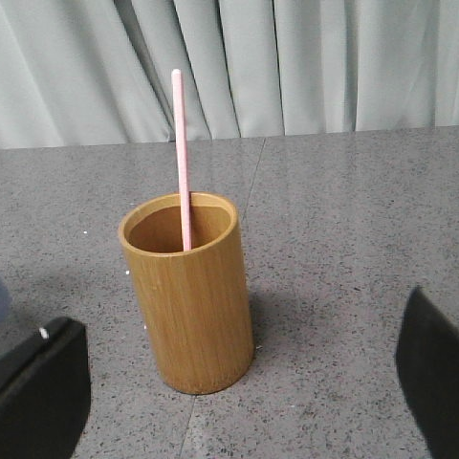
the pink chopstick depth from viewpoint: 336 mm
the pink chopstick in-plane fingertip correction: left: 43 mm, up: 48 mm
jaw tips to the cup at (191, 294) forward along the approach axis: 169 mm
left or right from the fingertips to the cup at (191, 294): left
